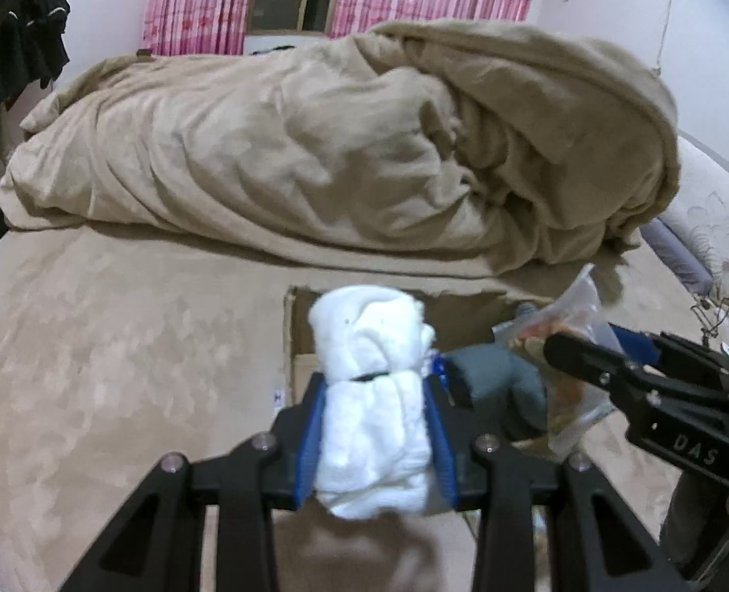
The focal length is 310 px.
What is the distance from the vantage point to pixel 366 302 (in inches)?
5.01

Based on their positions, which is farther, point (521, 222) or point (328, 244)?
point (521, 222)

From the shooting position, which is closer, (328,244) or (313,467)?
(313,467)

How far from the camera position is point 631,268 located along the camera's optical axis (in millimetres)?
552

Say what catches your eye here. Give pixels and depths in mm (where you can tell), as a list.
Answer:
- rolled white sock [375,405]: 102 mm
- bed [94,359]
- heaped blanket [350,146]: 267 mm
- open box [303,343]: 232 mm
- grey sock [498,384]
- snack bag [579,308]: 133 mm

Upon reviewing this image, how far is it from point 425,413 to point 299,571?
0.137 metres

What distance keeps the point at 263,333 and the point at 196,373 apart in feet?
0.221

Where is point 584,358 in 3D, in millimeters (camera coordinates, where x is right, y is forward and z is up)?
(104, 119, -29)

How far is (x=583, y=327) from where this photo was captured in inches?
5.03

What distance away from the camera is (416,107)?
0.265 m

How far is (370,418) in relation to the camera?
0.100 meters

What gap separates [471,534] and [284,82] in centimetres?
46.9

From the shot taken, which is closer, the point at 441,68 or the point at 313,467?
the point at 313,467

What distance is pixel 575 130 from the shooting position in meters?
0.226

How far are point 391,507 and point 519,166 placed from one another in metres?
0.354

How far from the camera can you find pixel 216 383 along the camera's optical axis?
21.2 centimetres

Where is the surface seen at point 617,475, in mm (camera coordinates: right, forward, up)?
(247, 191, -174)

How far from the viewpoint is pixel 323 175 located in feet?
0.932
